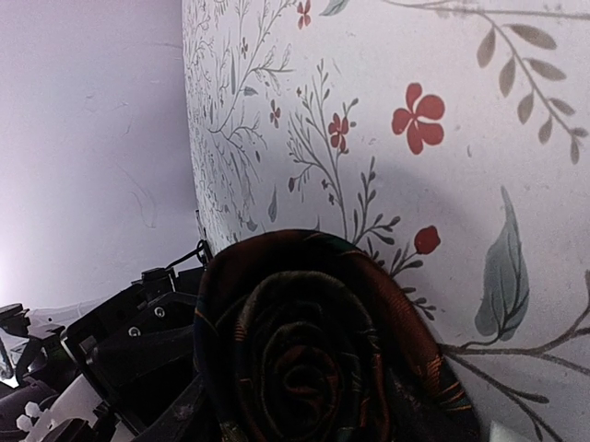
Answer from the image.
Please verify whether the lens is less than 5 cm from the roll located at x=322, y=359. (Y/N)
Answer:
N
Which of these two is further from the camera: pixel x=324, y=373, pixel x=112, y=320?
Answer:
pixel x=112, y=320
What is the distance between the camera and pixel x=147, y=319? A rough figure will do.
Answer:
approx. 15 cm
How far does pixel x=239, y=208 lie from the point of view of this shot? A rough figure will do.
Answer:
approx. 26 cm
